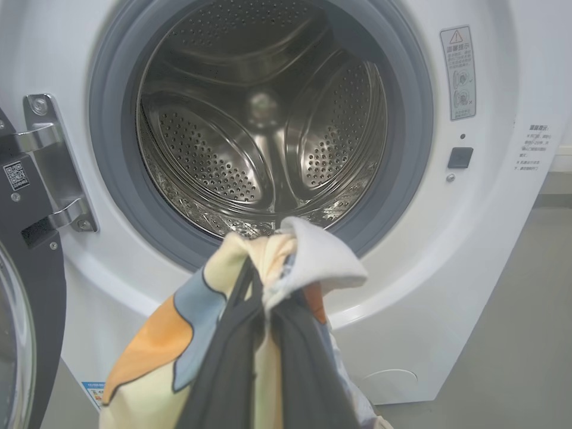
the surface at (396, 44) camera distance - 24.4cm.
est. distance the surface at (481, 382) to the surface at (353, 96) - 59.4cm.
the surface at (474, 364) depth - 58.9cm.
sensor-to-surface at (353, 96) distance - 56.7cm.
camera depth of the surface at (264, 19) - 45.6cm.
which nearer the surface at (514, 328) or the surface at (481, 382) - The surface at (481, 382).
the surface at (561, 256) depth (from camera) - 89.3cm.
